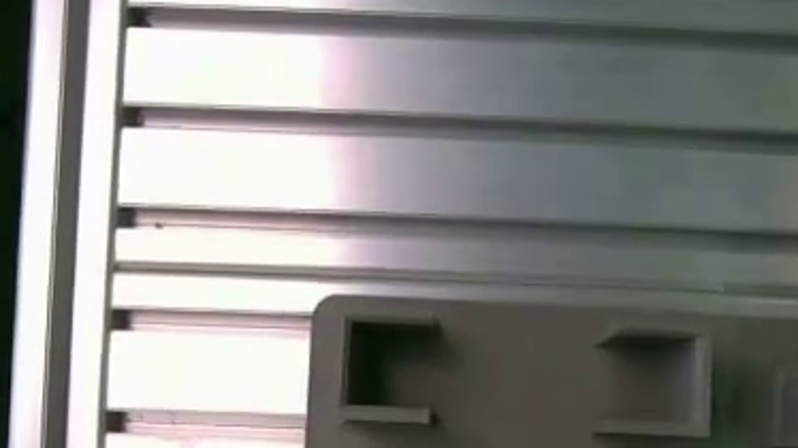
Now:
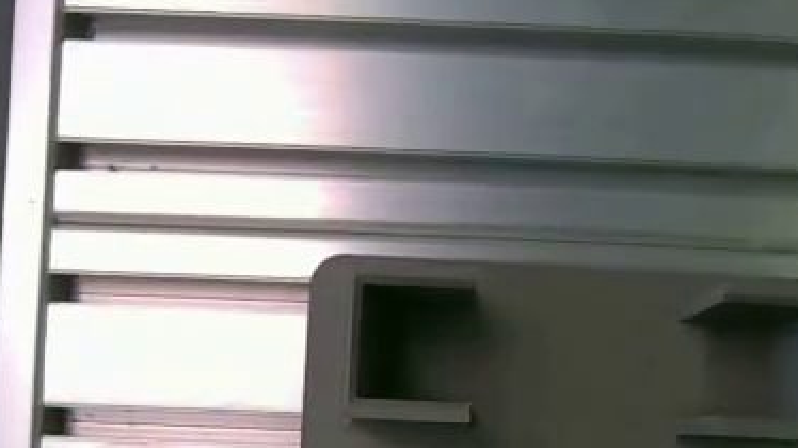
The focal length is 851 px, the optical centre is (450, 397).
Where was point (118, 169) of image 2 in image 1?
[163, 227]
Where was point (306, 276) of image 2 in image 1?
[308, 310]
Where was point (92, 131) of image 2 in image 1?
[144, 198]
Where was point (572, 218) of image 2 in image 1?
[514, 265]
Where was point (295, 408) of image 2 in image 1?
[300, 412]
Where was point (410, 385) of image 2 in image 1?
[387, 392]
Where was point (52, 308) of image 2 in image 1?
[113, 335]
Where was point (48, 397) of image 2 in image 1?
[110, 403]
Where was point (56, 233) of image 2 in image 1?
[117, 277]
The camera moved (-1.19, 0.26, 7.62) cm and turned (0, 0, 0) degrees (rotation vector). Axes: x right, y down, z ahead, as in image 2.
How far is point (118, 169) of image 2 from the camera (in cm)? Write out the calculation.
Match in image 1: (163, 227)
Lens distortion: small
Without the rotation = (163, 227) rotated by (0, 0, 0) degrees = (163, 227)
Parallax in y = 227 - 169 = 58 px
Pixels from centre = 227 - 397 = -170 px
Depth = (focal length * move down - pixels from centre * move ahead) / parallax = (851 * 0.26 - (-170) * 7.62) / 58 = (221.26 - (-1295.4)) / 58 = 1516.66 / 58 = 26.1 cm
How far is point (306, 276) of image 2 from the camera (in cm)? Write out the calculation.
Match in image 1: (308, 310)
Lens distortion: small
Without the rotation = (308, 310) rotated by (0, 0, 0) degrees = (308, 310)
Parallax in y = 310 - 276 = 34 px
Pixels from centre = 310 - 397 = -87 px
Depth = (focal length * move down - pixels from centre * move ahead) / parallax = (851 * 0.26 - (-87) * 7.62) / 34 = (221.26 - (-662.94)) / 34 = 884.2 / 34 = 26.0 cm
